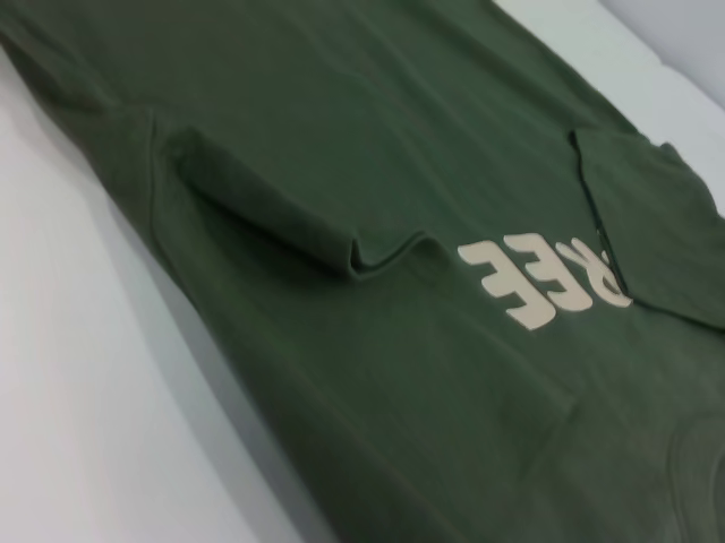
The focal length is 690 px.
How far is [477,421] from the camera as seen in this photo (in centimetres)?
25.6

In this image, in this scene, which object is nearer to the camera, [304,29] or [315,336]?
[315,336]

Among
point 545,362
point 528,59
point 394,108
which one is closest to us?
point 545,362

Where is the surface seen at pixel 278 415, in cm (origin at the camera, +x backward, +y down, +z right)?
(-21.5, 4.4, -2.4)

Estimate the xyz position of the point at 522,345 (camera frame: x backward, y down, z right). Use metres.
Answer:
(-0.304, 0.031, 0.074)

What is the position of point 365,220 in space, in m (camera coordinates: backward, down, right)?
(-0.315, -0.026, 0.005)

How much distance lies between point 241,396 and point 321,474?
3.6 cm

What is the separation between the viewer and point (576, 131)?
507 millimetres

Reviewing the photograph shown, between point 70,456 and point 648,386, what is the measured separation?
0.261 meters

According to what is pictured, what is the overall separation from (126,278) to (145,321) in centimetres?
1.8

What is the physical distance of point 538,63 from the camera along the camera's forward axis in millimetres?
584

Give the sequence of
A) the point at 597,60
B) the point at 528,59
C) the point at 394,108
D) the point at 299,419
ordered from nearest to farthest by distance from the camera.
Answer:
1. the point at 299,419
2. the point at 394,108
3. the point at 528,59
4. the point at 597,60

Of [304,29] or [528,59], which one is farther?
[528,59]

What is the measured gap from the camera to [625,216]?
1.480 feet

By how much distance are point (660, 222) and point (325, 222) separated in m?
0.305

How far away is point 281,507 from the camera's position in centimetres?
20.1

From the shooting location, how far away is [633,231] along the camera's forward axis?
0.443m

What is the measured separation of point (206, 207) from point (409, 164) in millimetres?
145

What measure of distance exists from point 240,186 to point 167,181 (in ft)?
0.086

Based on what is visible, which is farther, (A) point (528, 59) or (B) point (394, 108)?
(A) point (528, 59)

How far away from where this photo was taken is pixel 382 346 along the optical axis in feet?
0.850

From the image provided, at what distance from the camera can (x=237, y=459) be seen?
0.671 ft

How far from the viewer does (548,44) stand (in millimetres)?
658
